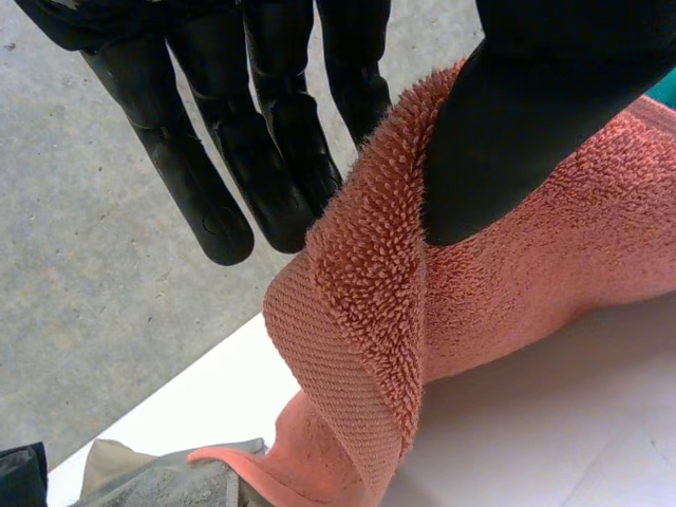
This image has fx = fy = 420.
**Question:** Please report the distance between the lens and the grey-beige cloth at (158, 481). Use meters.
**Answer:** 0.297 m.

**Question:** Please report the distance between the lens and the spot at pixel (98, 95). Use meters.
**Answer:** 0.564 m.

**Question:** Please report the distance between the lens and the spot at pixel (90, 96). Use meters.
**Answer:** 0.560 m.

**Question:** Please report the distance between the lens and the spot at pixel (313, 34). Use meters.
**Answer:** 0.697 m.

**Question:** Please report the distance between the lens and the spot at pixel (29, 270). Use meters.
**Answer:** 0.551 m.

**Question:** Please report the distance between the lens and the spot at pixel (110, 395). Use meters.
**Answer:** 0.616 m.

